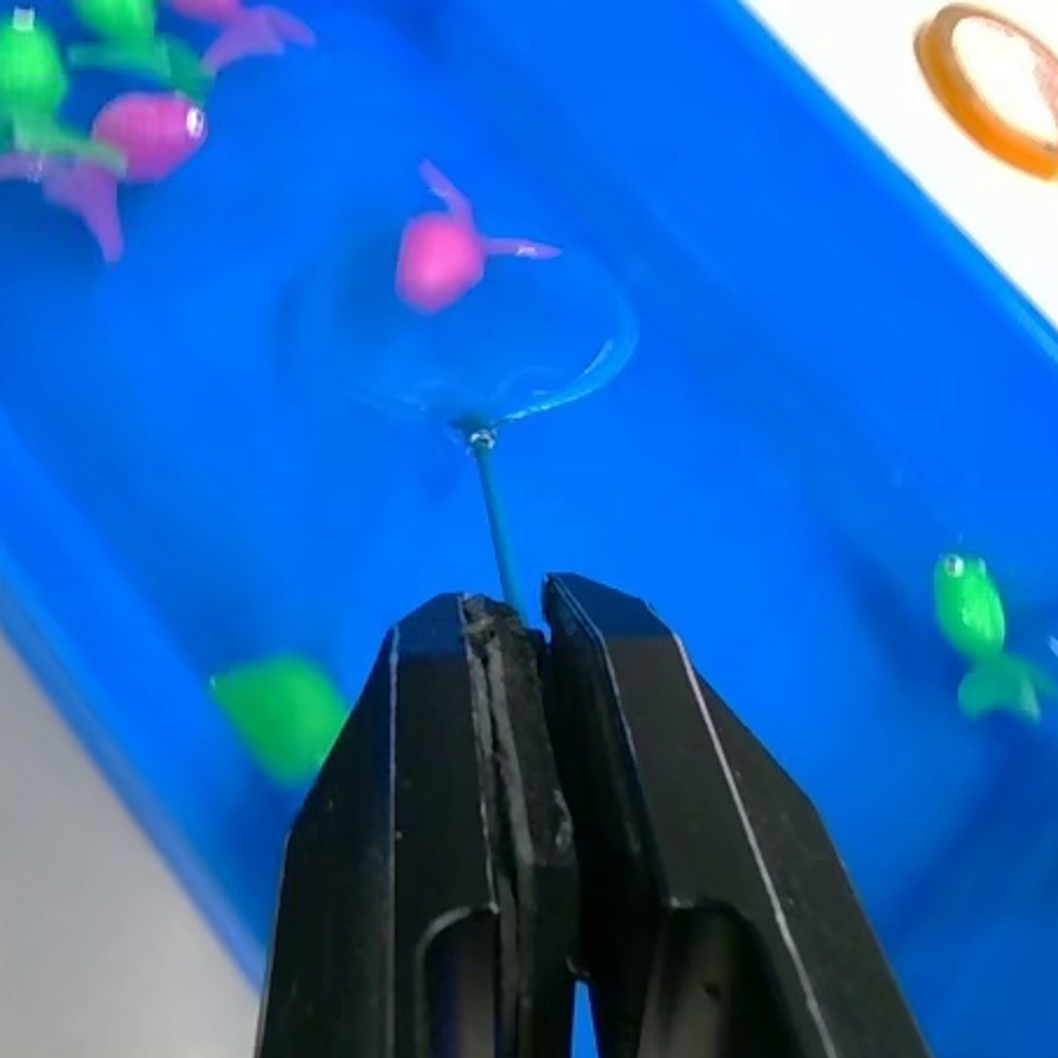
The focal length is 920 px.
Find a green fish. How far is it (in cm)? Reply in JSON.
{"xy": [1000, 683], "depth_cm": 21.0}
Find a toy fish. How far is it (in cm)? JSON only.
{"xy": [129, 45], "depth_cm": 18.7}
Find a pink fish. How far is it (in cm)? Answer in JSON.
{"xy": [444, 251], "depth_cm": 19.7}
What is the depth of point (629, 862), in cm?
6.0
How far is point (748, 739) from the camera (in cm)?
6.8
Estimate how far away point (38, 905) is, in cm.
14.4
